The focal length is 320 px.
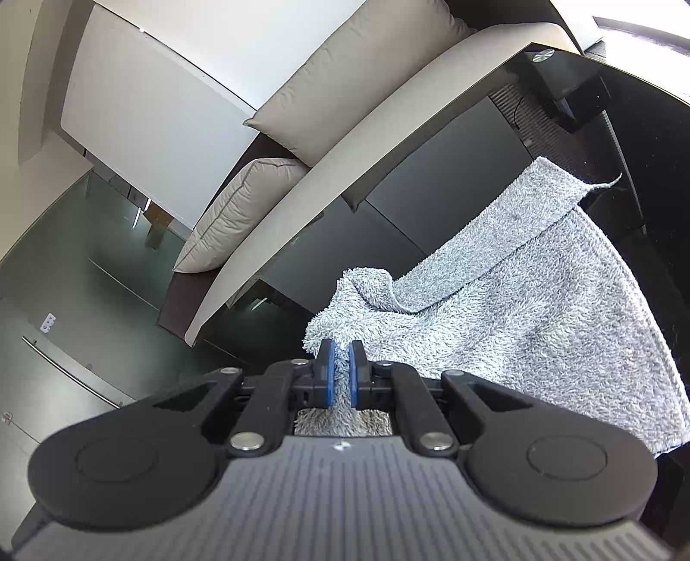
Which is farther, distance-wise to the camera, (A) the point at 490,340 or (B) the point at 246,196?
(B) the point at 246,196

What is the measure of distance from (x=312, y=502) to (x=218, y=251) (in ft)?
5.689

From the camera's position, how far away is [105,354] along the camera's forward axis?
7.786 ft

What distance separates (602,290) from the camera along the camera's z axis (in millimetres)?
126

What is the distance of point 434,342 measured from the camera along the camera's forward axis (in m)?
0.194

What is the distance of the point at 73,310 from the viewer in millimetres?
2290

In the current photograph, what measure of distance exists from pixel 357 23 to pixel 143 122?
1439 mm

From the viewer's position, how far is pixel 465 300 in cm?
20.4

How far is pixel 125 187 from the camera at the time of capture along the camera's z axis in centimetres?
324.1

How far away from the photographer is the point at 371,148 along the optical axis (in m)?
0.764

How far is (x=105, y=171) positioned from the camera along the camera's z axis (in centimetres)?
306.9

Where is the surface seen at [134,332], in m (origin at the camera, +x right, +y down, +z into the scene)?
(-2.130, 0.608, 2.730)

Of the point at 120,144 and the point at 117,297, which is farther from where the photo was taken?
the point at 117,297

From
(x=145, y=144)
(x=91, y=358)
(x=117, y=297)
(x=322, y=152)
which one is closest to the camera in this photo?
(x=322, y=152)

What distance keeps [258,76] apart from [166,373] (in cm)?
280.0

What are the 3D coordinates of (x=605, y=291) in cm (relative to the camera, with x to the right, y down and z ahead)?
(13.6, 0.9, 12.5)

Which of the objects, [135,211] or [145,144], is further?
[135,211]

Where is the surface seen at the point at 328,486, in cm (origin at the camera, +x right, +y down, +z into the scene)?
(-0.2, 3.6, 4.5)

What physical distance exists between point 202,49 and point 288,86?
672 millimetres

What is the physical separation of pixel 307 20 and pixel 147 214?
10.564ft

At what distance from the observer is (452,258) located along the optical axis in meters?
0.236

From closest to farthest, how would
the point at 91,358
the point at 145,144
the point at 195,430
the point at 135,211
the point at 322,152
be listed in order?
the point at 195,430 → the point at 322,152 → the point at 145,144 → the point at 91,358 → the point at 135,211
